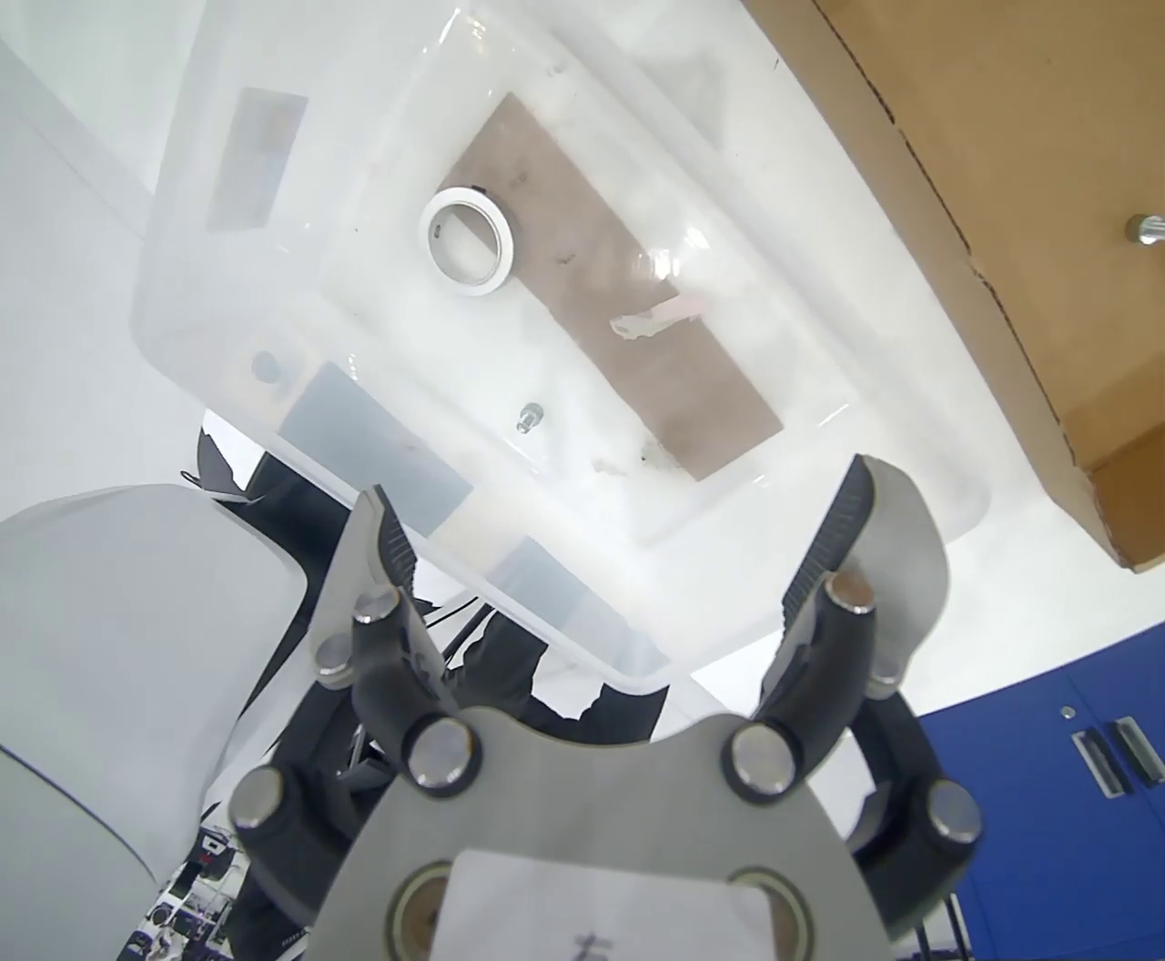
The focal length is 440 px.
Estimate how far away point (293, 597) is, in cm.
33.4
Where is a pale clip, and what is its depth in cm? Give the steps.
Location: (655, 319)
Endpoints: (617, 333), (704, 300)
Size in the image = sqrt((704 - 617)**2 + (333 - 300)**2) = 93 px
True size ~ 4.7 cm
Distance = focal length * true size / size in the image = 440 * 4.7 / 93 = 22.2 cm
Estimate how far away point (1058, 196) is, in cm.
17.8
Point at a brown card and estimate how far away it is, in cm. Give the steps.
Location: (719, 410)
Endpoints: (476, 134), (744, 452)
Size in the image = sqrt((744 - 476)**2 + (452 - 134)**2) = 416 px
True size ~ 21.8 cm
Distance = focal length * true size / size in the image = 440 * 21.8 / 416 = 23.1 cm
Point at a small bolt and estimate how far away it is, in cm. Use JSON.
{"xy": [528, 418], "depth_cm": 26.1}
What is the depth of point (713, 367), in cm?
24.1
